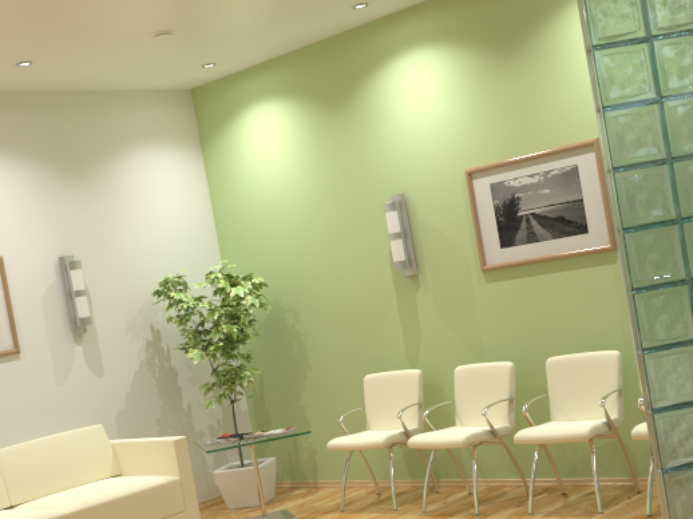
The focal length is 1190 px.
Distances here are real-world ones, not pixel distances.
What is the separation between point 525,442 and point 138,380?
3.22 m

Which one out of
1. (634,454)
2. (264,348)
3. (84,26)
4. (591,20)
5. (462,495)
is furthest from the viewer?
(264,348)

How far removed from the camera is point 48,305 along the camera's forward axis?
8457 millimetres

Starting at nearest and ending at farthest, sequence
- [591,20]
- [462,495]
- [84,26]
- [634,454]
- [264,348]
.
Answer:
[591,20] → [84,26] → [634,454] → [462,495] → [264,348]

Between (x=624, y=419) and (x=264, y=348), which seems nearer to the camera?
(x=624, y=419)

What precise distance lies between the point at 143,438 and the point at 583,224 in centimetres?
365

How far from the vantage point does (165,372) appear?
918cm

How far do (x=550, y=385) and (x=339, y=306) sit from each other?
199cm

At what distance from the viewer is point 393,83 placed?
848cm

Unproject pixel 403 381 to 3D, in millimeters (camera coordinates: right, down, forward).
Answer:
(402, 873, 8477)

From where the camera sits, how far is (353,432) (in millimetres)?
9051

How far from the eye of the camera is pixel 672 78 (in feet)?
13.2

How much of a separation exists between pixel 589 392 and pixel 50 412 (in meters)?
3.73

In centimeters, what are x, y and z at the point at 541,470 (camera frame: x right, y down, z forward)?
(130, 141, 801)

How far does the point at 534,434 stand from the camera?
715 cm

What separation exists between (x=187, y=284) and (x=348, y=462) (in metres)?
2.15

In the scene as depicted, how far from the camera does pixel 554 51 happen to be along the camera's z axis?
7.65 metres

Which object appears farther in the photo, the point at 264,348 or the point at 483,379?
the point at 264,348

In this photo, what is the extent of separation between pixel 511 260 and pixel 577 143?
0.89 meters

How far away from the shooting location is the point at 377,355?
28.9 feet

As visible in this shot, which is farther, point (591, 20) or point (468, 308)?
point (468, 308)

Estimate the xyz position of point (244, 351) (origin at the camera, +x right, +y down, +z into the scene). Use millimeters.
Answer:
(-844, 756, 9739)

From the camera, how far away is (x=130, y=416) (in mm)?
8857
